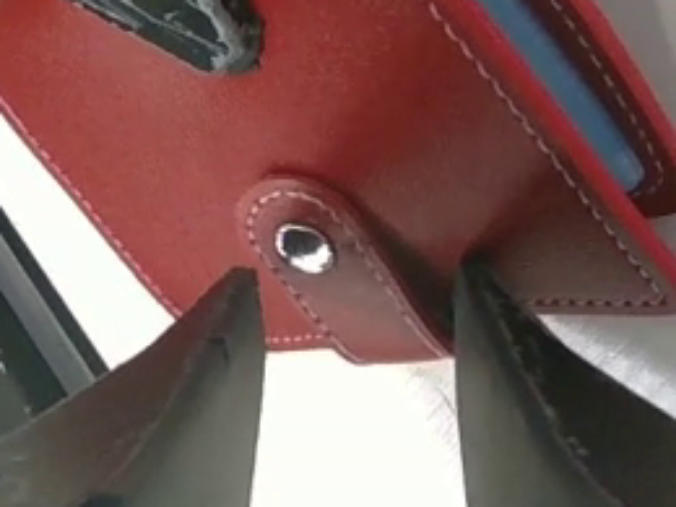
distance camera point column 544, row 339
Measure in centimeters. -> 11.3 cm, roughly.
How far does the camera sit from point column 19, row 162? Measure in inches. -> That's 9.7 in.
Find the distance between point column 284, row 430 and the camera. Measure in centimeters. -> I'd estimate 20.7 cm.
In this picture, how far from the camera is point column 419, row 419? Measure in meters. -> It's 0.180 m away.
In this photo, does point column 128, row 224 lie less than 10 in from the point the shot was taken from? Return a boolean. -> true
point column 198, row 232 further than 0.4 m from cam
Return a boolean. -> false
